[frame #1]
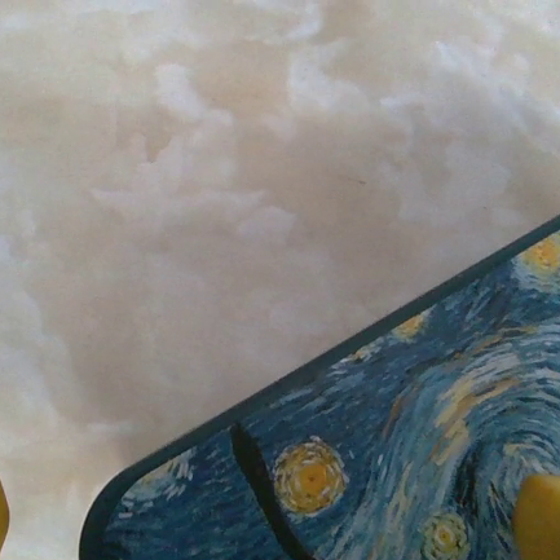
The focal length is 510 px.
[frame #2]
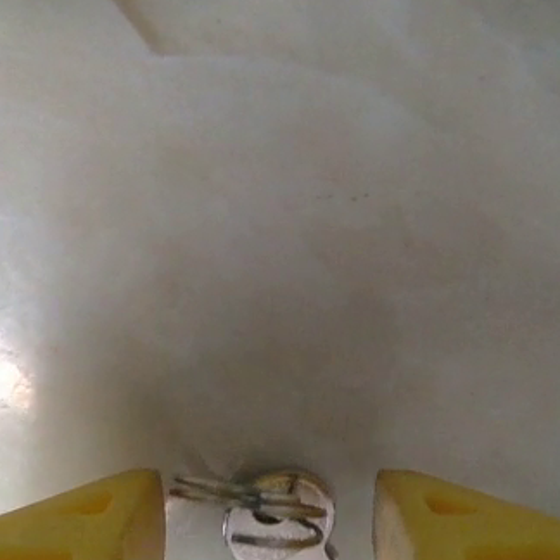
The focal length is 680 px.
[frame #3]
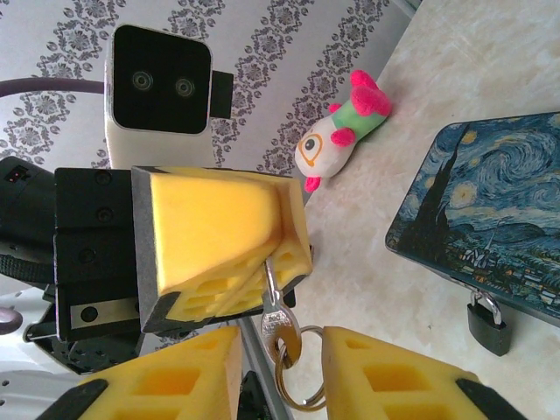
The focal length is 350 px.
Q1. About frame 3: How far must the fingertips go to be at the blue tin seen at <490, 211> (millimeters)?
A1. 208 millimetres

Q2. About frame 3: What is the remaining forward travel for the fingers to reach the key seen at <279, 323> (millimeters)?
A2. 7 millimetres

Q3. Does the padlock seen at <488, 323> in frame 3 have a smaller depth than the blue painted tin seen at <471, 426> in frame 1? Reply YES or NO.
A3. NO

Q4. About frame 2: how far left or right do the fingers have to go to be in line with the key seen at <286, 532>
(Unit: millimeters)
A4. right 2 millimetres

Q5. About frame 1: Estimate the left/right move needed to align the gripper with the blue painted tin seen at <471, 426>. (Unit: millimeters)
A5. right 40 millimetres

